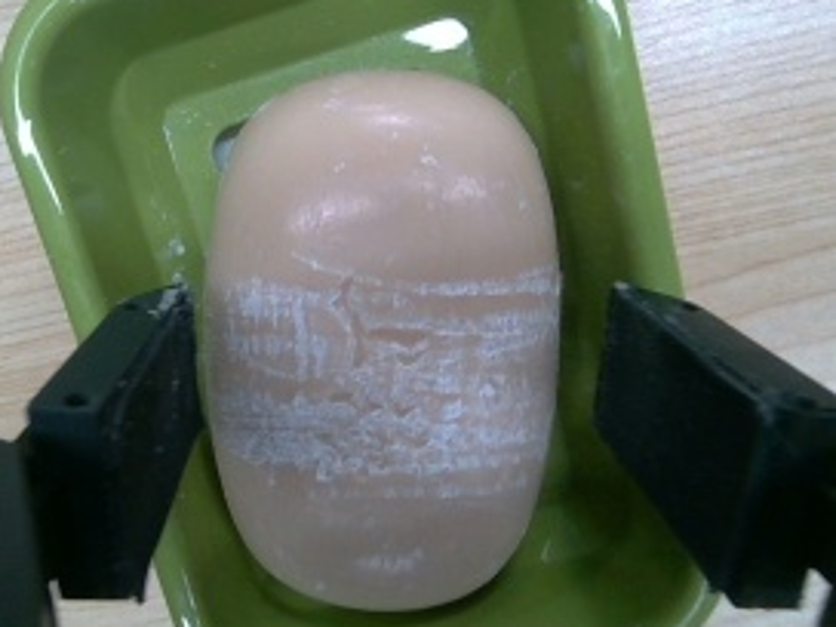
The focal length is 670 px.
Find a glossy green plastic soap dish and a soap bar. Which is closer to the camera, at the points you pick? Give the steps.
Glossy green plastic soap dish: at (158, 44), depth ~ 11.6 cm
Soap bar: at (379, 311), depth ~ 8.6 cm
Depths: 8.6 < 11.6
Closer to the camera: soap bar
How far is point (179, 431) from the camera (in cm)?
8.8
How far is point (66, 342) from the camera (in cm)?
14.7
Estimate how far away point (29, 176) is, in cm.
9.9
